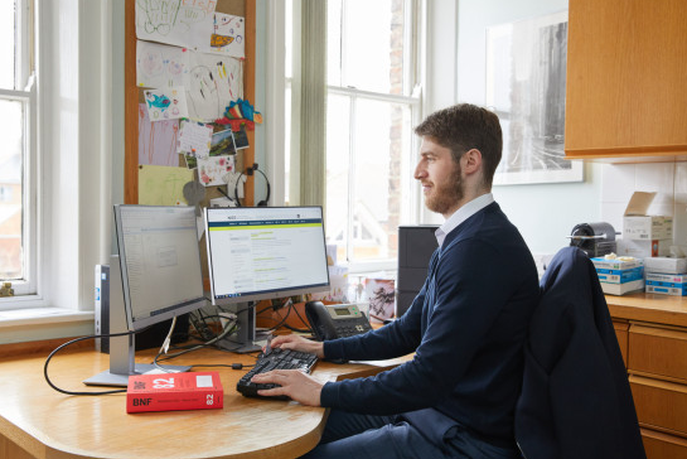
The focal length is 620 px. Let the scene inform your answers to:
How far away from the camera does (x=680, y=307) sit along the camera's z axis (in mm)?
2367

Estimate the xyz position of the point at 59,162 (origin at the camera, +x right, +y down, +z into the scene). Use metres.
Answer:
(-1.04, -0.25, 2.30)

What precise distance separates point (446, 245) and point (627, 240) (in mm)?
1690

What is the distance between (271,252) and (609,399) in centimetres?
123

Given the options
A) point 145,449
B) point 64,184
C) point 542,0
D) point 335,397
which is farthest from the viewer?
point 542,0

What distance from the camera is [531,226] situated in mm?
3525

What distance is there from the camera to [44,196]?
2.34 m

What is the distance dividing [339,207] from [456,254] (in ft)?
7.27

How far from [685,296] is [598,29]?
49.8 inches

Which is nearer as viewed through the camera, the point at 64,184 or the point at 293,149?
the point at 64,184

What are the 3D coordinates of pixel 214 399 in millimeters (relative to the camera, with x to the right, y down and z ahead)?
(-304, 401, 1471)

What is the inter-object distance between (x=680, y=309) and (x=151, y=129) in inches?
83.1

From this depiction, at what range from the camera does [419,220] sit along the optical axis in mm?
4018

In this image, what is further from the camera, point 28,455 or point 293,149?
point 293,149

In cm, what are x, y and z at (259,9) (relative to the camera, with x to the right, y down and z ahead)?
(-37, -96, 272)

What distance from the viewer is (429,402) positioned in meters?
1.43

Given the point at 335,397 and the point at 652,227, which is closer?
the point at 335,397

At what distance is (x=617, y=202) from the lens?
3109mm

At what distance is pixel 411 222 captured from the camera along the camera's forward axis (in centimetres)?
402

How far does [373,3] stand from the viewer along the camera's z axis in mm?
3825

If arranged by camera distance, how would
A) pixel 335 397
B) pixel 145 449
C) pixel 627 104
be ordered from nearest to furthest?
1. pixel 145 449
2. pixel 335 397
3. pixel 627 104

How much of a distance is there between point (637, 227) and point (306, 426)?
2126 millimetres

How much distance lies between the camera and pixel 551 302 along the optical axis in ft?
4.60
